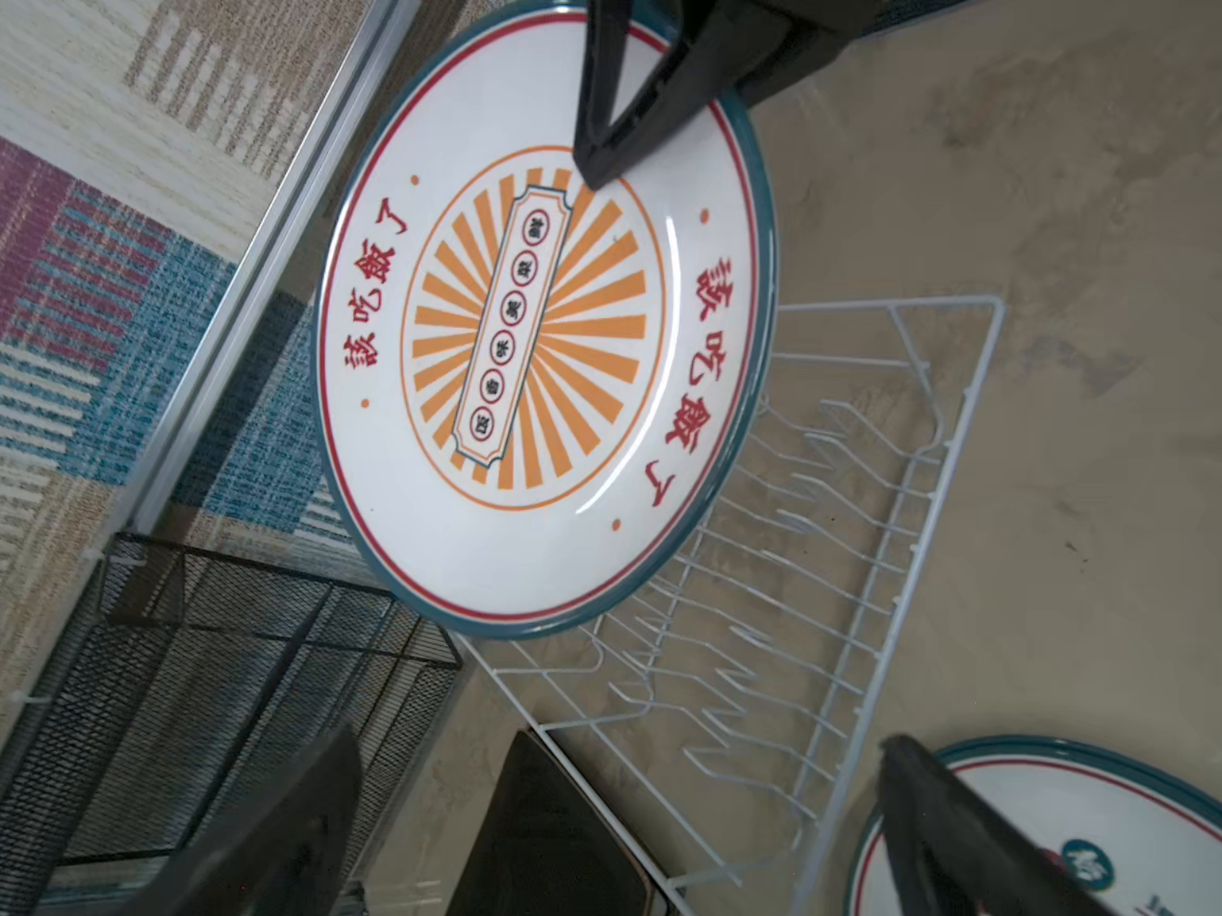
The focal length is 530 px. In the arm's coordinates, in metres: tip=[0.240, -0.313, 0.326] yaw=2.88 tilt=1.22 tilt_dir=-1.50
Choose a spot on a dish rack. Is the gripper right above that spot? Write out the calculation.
Dish rack: at (721, 683)
Going straight down, the gripper lands at: (999, 835)
Error right in the image ≈ -0.158 m
Error up in the image ≈ 0.103 m
Image right, in the arm's axes = (cos(yaw), sin(yaw)) = (cos(2.88), sin(2.88)) = (-0.966, 0.259)
Image up, in the arm's axes = (-sin(yaw), cos(yaw)) = (-0.259, -0.966)
Move = error right × image right + error up × image up = -0.158 × (-0.966, 0.259) + 0.103 × (-0.259, -0.966) = (0.126, -0.140) m
Target = tip + move = (0.240, -0.313) + (0.126, -0.140) = (0.366, -0.453) m
Distance to move = √(0.126² + (-0.140)²) = 0.188 m
Lined up (within 0.02 m)? 0.188 ≥ 0.02, so no
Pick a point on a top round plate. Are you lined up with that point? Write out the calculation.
Top round plate: at (547, 322)
Going straight down, the gripper lands at: (999, 835)
Error right in the image ≈ -0.030 m
Error up in the image ≈ 0.136 m
Image right, in the arm's axes = (cos(yaw), sin(yaw)) = (cos(2.88), sin(2.88)) = (-0.966, 0.259)
Image up, in the arm's axes = (-sin(yaw), cos(yaw)) = (-0.259, -0.966)
Move = error right × image right + error up × image up = -0.030 × (-0.966, 0.259) + 0.136 × (-0.259, -0.966) = (-0.006, -0.139) m
Target = tip + move = (0.240, -0.313) + (-0.006, -0.139) = (0.234, -0.452) m
Distance to move = √((-0.006)² + (-0.139)²) = 0.139 m
Lined up (within 0.02 m)? 0.139 ≥ 0.02, so no
